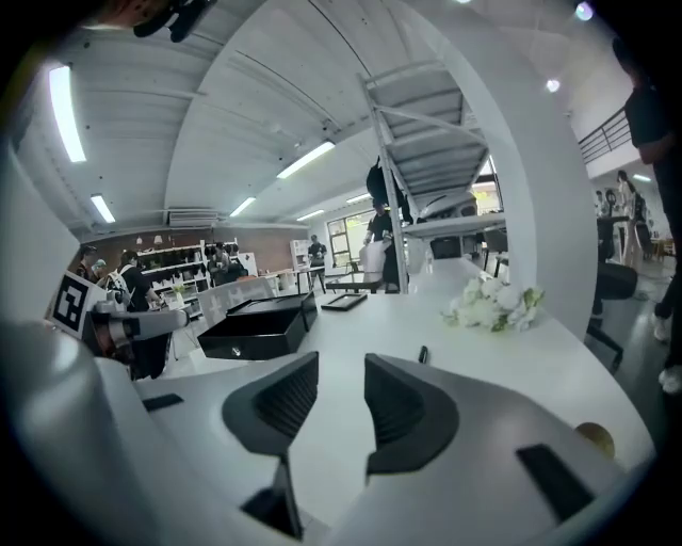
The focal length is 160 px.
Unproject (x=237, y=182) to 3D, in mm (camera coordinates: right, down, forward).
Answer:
(-2337, -1987, 2828)

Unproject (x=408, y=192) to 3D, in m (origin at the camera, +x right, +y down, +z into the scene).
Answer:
(0.600, -0.758, 1.335)

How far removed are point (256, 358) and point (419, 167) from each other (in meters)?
1.287

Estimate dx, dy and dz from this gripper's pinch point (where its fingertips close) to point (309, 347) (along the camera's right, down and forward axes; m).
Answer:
(-0.069, 0.109, 0.224)

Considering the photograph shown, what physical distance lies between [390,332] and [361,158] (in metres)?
3.748

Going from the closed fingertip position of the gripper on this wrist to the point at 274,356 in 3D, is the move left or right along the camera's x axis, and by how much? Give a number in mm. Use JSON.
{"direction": "left", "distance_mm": 133}

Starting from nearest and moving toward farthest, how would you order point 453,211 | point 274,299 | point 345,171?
point 274,299 < point 453,211 < point 345,171

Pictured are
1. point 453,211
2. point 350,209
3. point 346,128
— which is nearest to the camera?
point 453,211

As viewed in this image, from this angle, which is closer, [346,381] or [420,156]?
[346,381]

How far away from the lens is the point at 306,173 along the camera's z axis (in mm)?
3250

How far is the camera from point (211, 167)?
205.5 cm

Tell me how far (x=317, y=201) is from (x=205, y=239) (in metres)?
3.509

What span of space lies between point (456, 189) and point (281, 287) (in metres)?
5.674

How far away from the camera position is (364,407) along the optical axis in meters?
0.164

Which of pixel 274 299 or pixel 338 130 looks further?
pixel 338 130

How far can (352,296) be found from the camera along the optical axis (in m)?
0.661

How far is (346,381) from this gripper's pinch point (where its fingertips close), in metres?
0.157

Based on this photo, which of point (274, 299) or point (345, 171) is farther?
point (345, 171)

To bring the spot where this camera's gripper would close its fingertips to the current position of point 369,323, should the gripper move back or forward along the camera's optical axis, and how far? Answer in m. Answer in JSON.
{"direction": "forward", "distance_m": 0.302}

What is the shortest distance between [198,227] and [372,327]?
5.331 metres

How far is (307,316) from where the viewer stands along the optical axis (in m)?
0.422

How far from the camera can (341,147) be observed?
2551 millimetres

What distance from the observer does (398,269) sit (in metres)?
0.753

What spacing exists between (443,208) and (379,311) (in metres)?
0.930

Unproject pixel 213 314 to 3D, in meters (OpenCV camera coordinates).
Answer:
(-0.714, 0.220, 0.718)

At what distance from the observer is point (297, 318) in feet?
1.165

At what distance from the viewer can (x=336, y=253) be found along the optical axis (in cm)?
545.4
